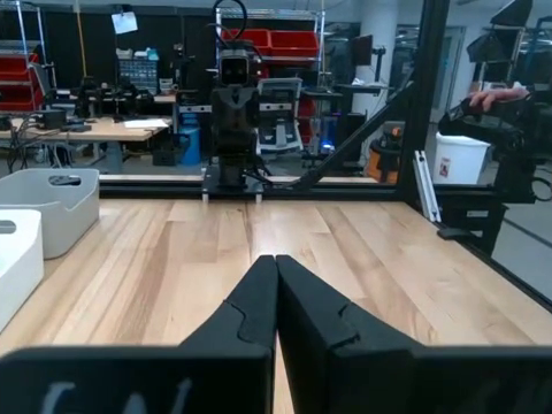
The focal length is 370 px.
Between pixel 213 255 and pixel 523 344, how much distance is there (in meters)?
0.369

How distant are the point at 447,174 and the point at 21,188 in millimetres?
3213

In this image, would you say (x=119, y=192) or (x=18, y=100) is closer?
(x=119, y=192)

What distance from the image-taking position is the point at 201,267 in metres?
0.492

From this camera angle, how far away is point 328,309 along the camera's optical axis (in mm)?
72

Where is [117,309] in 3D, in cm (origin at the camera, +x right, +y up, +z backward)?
(-17.3, -11.3, -39.2)

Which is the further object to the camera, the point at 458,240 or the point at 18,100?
the point at 18,100

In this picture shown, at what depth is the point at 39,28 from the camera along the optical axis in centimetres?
374.8

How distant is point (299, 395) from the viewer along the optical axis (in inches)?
3.08

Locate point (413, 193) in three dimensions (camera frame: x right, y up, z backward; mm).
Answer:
(275, 27, -778)

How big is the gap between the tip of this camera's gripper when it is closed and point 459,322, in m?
0.381

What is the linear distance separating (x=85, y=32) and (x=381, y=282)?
177.48 inches

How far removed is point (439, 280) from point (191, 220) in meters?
0.393

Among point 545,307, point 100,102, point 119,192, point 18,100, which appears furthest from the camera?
point 18,100

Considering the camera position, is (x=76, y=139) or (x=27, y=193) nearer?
(x=27, y=193)

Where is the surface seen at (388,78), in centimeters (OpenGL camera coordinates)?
(115.0, 133.0, -397.3)

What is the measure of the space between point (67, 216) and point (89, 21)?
430.6 centimetres

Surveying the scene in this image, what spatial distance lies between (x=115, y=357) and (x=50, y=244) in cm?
51.5

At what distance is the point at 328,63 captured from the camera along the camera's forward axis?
12.592ft

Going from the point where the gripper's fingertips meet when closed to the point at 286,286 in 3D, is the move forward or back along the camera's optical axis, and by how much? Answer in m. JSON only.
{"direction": "back", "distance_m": 0.025}

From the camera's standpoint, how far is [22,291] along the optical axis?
0.383 m

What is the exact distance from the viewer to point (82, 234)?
0.540 meters

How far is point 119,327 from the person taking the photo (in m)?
0.365

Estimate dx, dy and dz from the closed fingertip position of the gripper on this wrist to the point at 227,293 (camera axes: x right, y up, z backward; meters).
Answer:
(-0.059, -0.083, -0.327)

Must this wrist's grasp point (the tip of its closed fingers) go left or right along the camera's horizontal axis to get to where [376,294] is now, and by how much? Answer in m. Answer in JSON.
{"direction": "right", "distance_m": 0.119}

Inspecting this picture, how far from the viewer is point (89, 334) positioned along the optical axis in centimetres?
35.1

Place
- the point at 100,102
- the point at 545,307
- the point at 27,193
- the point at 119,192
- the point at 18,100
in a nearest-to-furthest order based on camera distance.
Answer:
the point at 545,307
the point at 27,193
the point at 119,192
the point at 100,102
the point at 18,100
